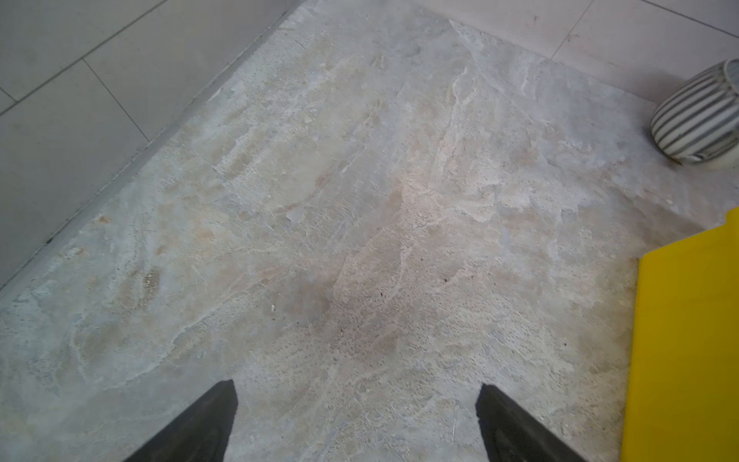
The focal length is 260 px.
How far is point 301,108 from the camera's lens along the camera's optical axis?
27.4 centimetres

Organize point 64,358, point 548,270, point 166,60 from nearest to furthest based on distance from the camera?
1. point 64,358
2. point 548,270
3. point 166,60

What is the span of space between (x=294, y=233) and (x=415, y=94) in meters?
0.209

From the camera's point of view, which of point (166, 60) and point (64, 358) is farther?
point (166, 60)

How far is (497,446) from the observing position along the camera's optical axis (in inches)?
3.21

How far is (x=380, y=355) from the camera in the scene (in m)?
0.190

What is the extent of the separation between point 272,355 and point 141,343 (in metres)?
0.090

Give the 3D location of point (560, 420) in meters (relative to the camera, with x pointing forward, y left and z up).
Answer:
(0.186, -0.143, -0.126)

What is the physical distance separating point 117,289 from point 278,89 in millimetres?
224

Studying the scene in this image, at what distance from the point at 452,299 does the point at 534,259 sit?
0.292 ft

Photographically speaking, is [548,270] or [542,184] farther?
[542,184]

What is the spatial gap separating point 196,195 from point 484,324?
0.261 m

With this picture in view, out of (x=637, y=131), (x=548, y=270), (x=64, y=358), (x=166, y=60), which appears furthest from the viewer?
(x=637, y=131)

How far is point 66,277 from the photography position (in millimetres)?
189

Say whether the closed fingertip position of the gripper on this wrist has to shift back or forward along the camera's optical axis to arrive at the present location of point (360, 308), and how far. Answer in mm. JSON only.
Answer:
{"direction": "forward", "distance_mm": 106}

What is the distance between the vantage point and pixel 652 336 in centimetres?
19.9

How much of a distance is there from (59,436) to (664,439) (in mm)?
375

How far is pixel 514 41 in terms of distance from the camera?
0.369 metres

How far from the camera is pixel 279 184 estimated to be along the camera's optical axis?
236 mm

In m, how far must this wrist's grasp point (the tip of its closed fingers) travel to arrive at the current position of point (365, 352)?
0.100

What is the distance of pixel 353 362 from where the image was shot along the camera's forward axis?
0.613 feet

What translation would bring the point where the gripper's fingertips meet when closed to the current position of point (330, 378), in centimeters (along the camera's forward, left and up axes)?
(8.6, 2.3, -4.4)

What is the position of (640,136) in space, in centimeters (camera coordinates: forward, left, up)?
(31.4, -33.8, 11.3)

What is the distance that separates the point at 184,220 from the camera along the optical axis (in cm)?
21.4

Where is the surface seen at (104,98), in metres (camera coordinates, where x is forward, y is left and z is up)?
(0.233, 0.234, 0.116)

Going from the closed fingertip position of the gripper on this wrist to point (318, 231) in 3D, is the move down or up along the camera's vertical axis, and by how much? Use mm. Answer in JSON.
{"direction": "up", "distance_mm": 53}
